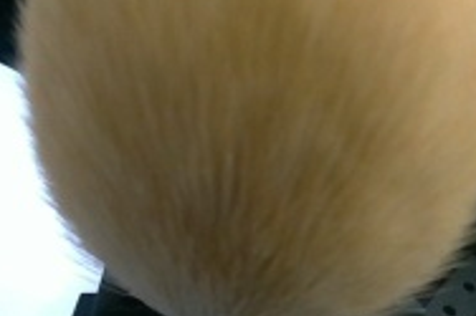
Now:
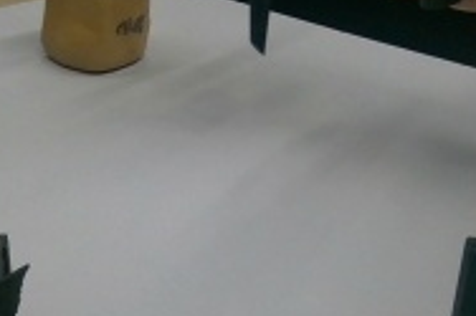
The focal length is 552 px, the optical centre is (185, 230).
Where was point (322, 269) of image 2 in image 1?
out of view
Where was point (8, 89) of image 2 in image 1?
out of view
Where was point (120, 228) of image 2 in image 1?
out of view
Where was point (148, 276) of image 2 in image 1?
out of view
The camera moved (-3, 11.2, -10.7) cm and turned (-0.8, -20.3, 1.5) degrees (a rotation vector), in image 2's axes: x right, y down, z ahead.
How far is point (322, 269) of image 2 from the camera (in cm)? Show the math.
Same point in image 1: out of view, so can't triangulate
Estimated depth: about 26.2 cm
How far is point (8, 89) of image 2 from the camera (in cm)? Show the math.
Same point in image 1: out of view, so can't triangulate
Estimated depth: about 37.0 cm
